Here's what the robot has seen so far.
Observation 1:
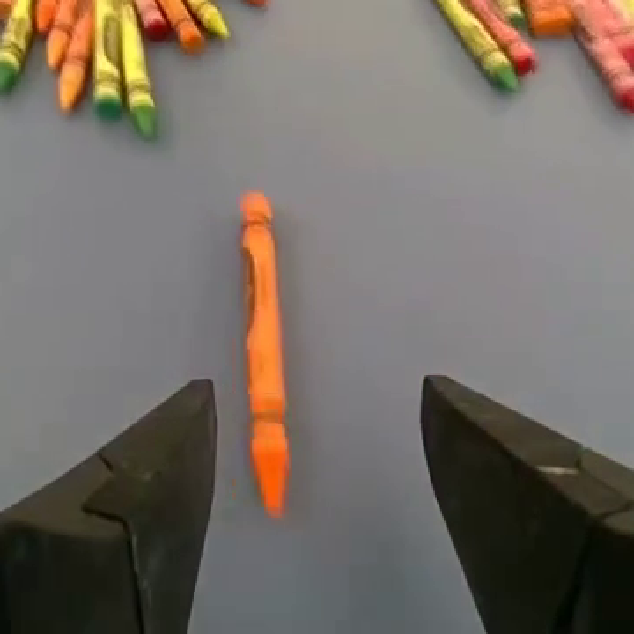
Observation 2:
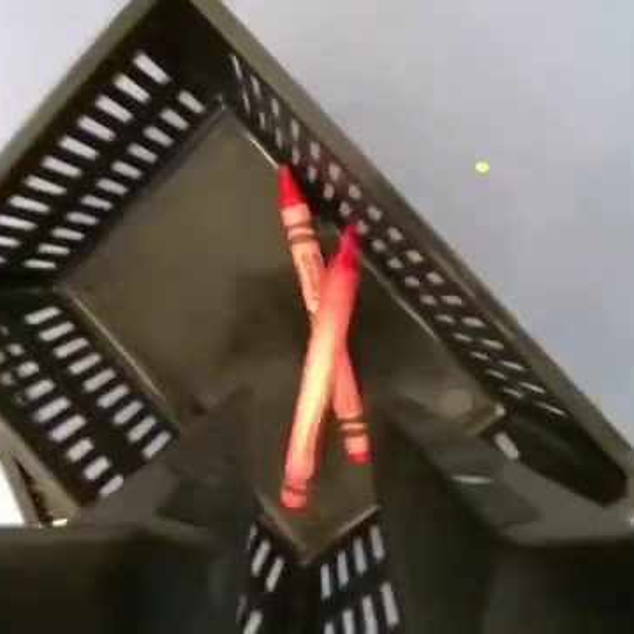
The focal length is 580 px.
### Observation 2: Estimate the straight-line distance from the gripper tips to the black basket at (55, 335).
10.3 cm

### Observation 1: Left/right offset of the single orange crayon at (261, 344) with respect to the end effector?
1.1 cm left

